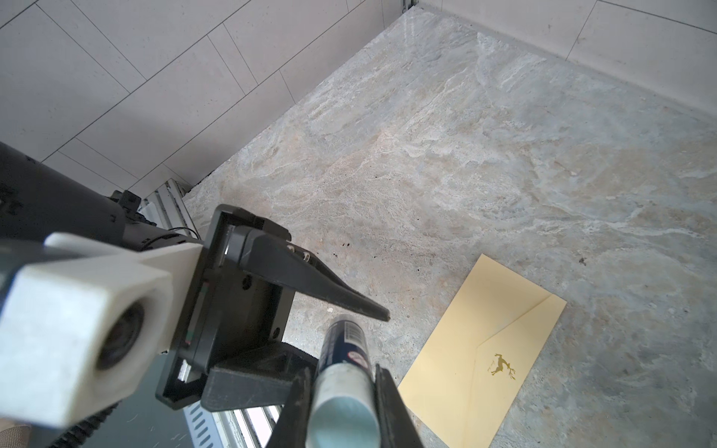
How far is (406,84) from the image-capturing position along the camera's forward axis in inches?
20.86

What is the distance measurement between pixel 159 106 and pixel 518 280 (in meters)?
0.70

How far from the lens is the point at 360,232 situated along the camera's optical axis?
1.407 feet

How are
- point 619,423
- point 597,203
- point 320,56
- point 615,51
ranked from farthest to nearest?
point 320,56 → point 615,51 → point 597,203 → point 619,423

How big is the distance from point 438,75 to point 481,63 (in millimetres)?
81

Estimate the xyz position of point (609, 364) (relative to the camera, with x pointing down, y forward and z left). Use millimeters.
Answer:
(131, 289, -305)

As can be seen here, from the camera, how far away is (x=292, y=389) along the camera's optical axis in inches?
3.26

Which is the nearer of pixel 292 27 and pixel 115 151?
pixel 115 151

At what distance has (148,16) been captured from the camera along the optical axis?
42.1 centimetres

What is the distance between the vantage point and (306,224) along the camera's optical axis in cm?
46.3

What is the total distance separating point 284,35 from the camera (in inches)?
21.87

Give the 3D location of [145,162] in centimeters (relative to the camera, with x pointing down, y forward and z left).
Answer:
(-16.3, 55.0, 43.6)

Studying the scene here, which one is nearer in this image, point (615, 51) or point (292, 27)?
point (615, 51)

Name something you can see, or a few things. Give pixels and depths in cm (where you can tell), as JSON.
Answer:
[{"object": "bench", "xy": [466, 156], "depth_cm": 43.2}, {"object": "small gold deer", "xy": [500, 364], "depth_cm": 31.2}, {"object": "glue stick", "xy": [341, 343]}, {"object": "envelope", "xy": [466, 348], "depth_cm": 32.7}]

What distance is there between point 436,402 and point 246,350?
270mm

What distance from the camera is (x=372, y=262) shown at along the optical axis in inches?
15.91

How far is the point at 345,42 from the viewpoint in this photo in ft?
2.11

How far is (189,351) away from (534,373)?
1.207 ft
